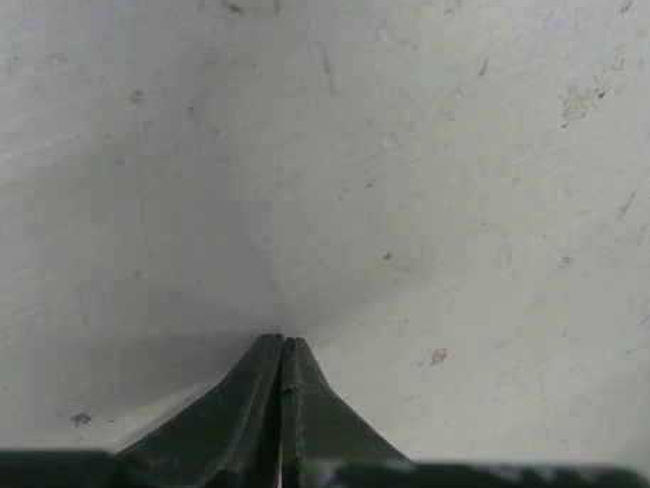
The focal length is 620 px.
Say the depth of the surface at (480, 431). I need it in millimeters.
193 mm
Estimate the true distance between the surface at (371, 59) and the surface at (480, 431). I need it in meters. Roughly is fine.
0.12 m
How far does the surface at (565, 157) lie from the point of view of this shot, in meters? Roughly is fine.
0.15 m
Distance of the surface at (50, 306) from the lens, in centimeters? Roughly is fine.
12 cm
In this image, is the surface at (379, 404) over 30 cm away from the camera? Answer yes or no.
no
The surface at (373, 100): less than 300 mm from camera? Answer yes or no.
yes
